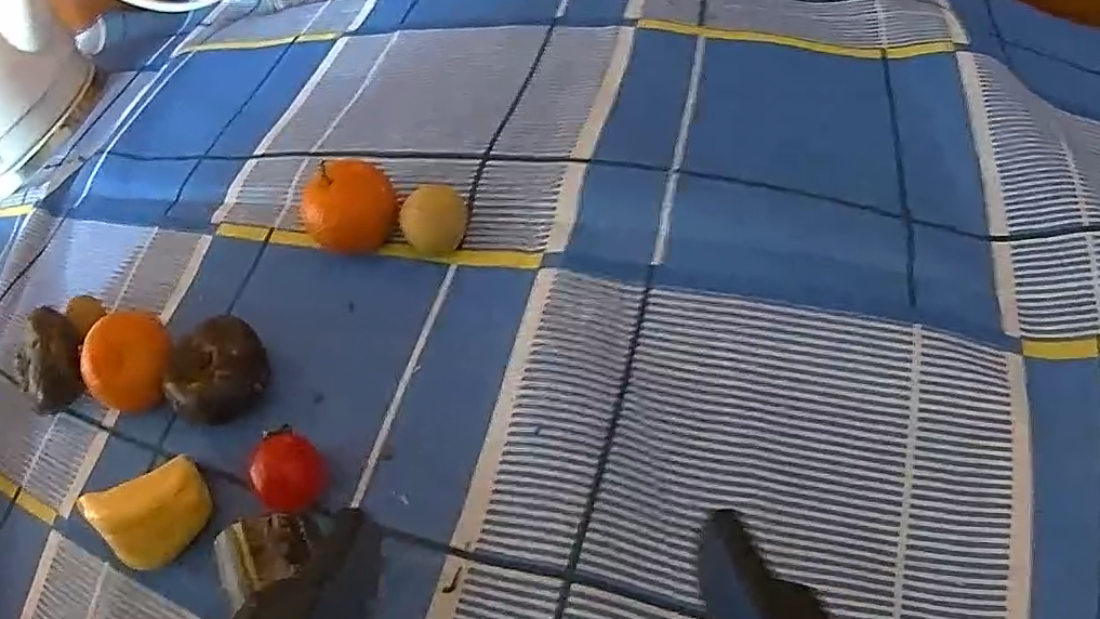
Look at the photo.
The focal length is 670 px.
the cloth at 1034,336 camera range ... 19 cm
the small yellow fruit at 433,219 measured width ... 3 cm
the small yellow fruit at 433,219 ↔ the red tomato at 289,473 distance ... 11 cm
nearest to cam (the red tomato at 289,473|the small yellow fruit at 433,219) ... The red tomato
